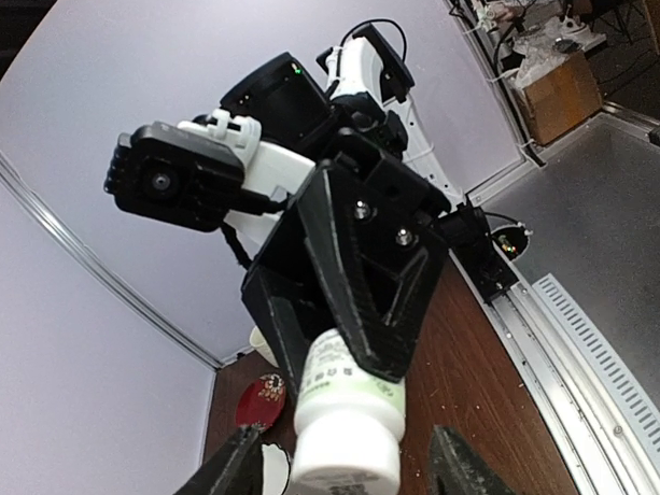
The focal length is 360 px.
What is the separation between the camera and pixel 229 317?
37.46 inches

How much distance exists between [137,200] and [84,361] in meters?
0.760

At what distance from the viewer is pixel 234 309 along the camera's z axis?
0.937 meters

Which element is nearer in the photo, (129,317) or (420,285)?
(420,285)

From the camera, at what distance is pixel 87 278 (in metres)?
0.800

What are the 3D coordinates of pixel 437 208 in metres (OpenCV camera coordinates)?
(0.051, -0.019, 0.166)

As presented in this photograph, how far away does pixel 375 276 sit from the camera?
138 millimetres

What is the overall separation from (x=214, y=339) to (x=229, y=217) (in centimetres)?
90.8

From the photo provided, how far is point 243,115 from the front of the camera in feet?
0.683

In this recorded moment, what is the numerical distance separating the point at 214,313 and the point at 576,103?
3.494ft

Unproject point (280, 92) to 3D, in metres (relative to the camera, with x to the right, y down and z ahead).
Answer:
(-0.030, -0.093, 0.202)

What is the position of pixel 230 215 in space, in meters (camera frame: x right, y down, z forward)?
(-0.048, -0.016, 0.172)

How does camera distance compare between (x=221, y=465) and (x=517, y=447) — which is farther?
(x=517, y=447)

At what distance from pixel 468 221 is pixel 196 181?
48.9 centimetres

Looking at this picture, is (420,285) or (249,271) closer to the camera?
(420,285)

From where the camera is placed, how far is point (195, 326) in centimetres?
96.2

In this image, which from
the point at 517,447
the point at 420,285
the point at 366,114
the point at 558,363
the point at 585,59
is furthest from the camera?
the point at 585,59

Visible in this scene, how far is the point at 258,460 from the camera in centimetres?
8.6

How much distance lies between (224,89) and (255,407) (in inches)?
26.40

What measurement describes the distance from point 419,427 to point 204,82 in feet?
2.389

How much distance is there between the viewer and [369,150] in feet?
0.494

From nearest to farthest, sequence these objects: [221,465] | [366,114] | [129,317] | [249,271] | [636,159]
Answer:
[221,465]
[249,271]
[366,114]
[636,159]
[129,317]

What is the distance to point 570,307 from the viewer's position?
45.0cm
